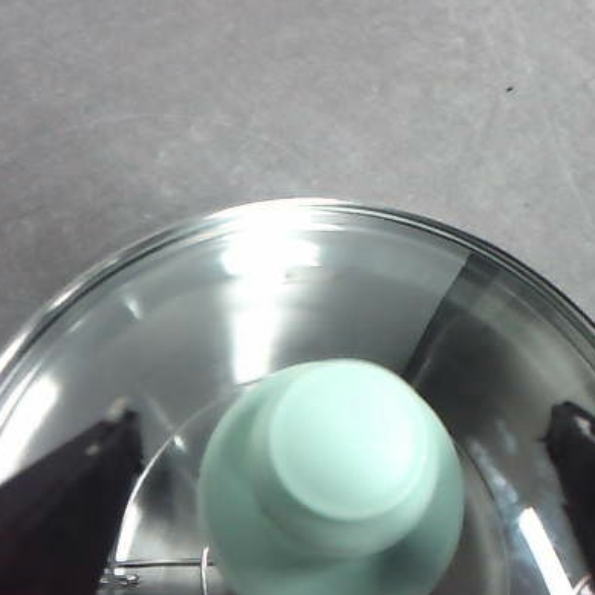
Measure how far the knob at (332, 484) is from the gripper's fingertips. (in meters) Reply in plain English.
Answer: Measured at the fingertips, my distance to the knob at (332, 484) is 0.016 meters.
